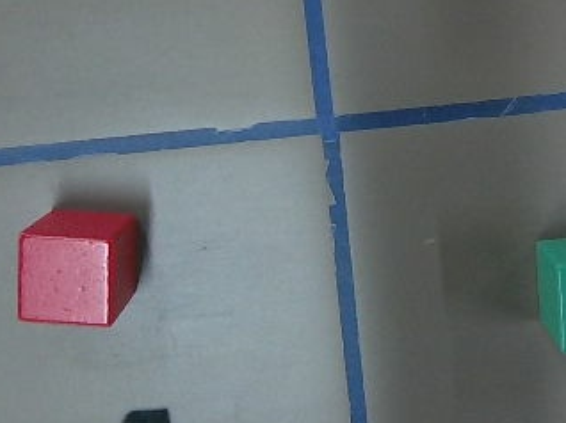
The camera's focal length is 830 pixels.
Turning the camera which way, right or left, would fail to move the red block seen at (77, 258) toward the centre of the frame?
Right

Suppose the red block seen at (77, 258) gets bumped rightward in the photo. Does that move it toward the centre?
Yes

